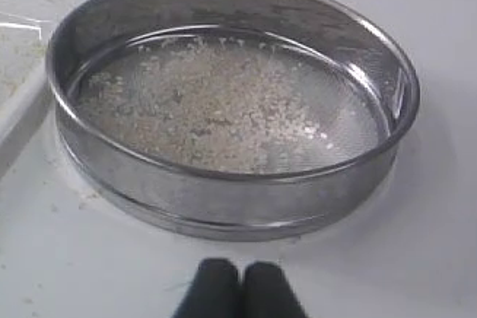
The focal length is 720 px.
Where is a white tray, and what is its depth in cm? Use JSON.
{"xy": [3, 98], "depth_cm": 42.6}
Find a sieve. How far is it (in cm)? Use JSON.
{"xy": [234, 108], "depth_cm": 43.8}
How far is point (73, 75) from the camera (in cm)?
43.5
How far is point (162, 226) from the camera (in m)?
0.35
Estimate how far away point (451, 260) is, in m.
0.35
